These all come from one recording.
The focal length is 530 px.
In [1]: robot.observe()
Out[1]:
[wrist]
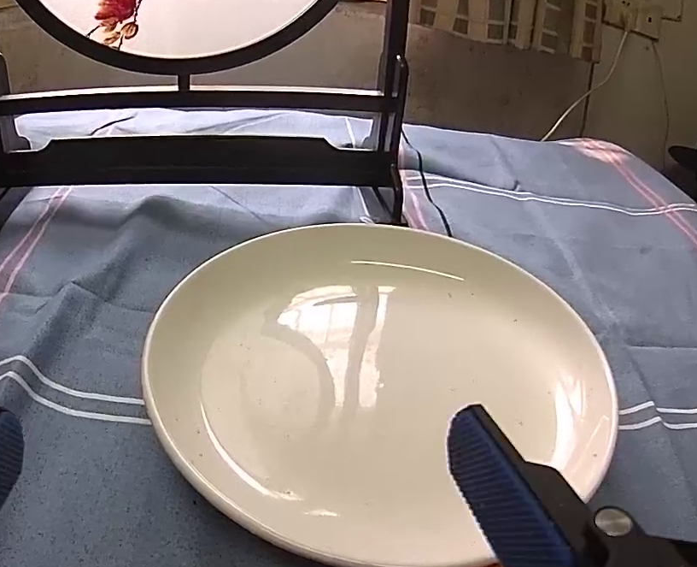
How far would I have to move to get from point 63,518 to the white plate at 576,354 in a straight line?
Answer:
My estimate is 285 millimetres.
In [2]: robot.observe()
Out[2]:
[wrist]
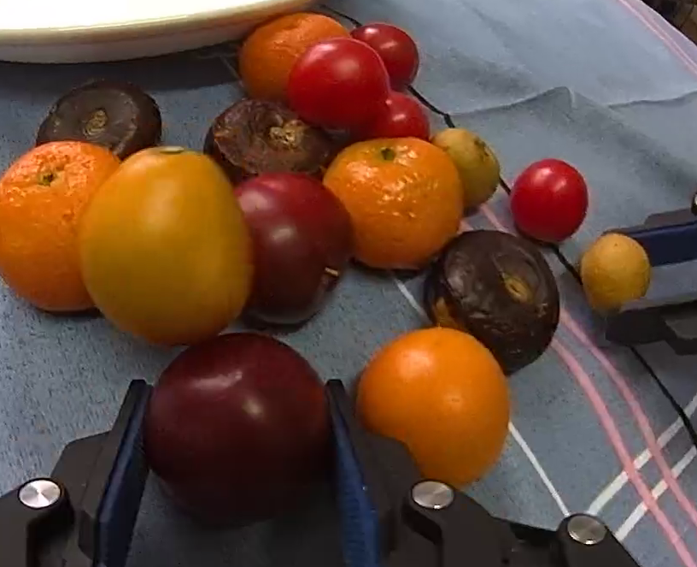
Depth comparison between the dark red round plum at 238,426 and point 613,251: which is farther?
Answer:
Point 613,251 sits farther back.
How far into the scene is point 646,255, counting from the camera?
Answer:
171 millimetres or so.
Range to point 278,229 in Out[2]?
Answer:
Close to 123 millimetres.
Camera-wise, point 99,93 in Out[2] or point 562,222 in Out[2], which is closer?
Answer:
Point 99,93 in Out[2] is the nearer one.
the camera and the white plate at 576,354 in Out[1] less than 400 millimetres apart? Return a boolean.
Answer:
true
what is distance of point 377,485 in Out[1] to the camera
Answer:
About 232 millimetres.
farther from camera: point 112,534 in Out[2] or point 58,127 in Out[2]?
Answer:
That would be point 58,127 in Out[2].
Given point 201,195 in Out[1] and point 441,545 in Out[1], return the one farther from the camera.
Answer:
Probably point 201,195 in Out[1].
